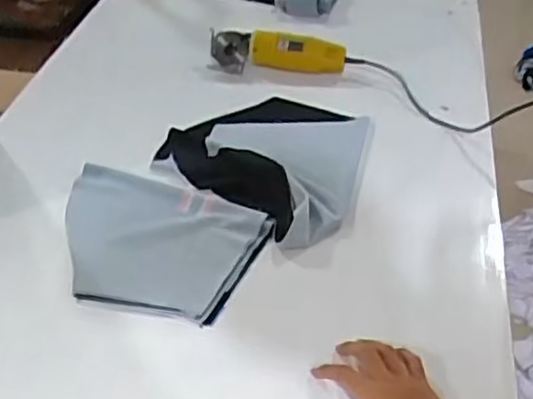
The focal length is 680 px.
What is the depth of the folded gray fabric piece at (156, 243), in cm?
88.6
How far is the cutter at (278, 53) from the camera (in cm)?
122.6
